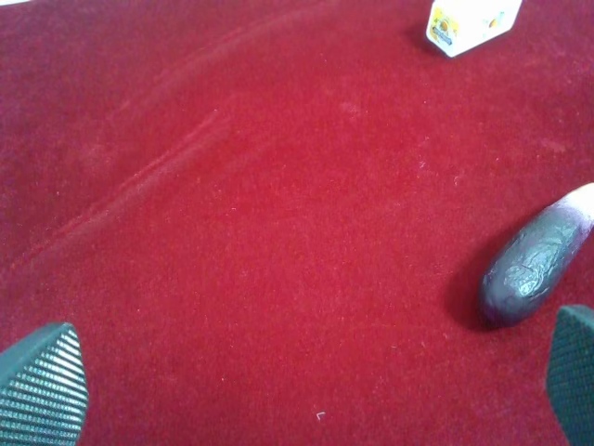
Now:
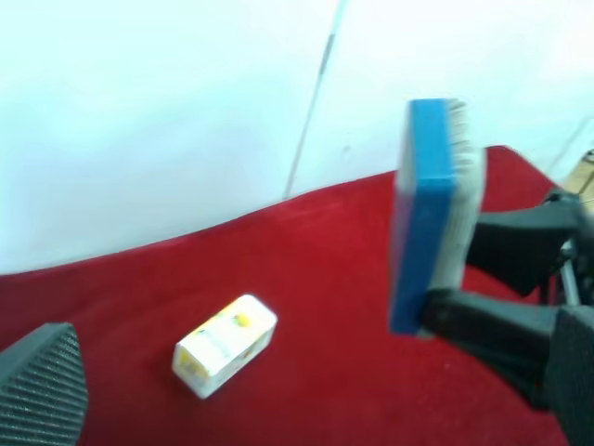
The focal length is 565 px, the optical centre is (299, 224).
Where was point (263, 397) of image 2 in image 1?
[505, 63]
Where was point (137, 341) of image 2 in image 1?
[395, 16]
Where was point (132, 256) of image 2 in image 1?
out of view
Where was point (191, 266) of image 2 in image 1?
out of view
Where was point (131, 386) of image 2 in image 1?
[390, 44]
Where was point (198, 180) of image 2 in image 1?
out of view
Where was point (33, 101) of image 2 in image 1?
out of view
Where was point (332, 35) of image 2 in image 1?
out of view
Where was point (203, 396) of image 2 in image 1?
[451, 55]
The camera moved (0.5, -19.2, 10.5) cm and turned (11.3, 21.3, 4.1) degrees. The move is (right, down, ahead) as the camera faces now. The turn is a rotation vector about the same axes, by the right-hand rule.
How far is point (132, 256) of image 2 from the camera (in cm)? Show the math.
In image 1: out of view, so can't triangulate
Depth by eye ~ 56.2 cm
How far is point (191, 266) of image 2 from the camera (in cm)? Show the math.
In image 1: out of view, so can't triangulate
Depth by eye ~ 57.1 cm
